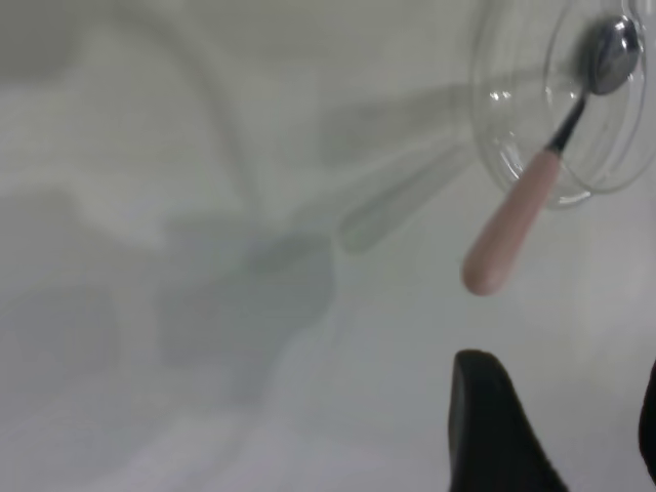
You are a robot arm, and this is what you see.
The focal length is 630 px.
the spot at pixel <579, 273> range from camera (millimeters):
270
the spot at pixel <640, 477>/the spot at pixel <413, 126> closer to camera:
spot at pixel <413, 126>
the spot at pixel <228, 68> camera distance (millimeters):
165
nearer to lens (the spot at pixel <153, 232> / the spot at pixel <319, 259>):
spot at pixel <153, 232>
true distance the spot at pixel <579, 273> to the spot at pixel <155, 179> (millimeters):
188
real distance the spot at pixel <319, 259> to the spot at pixel <153, 232> (millimeters):
53
the spot at pixel <155, 179> depth value (millimeters):
160
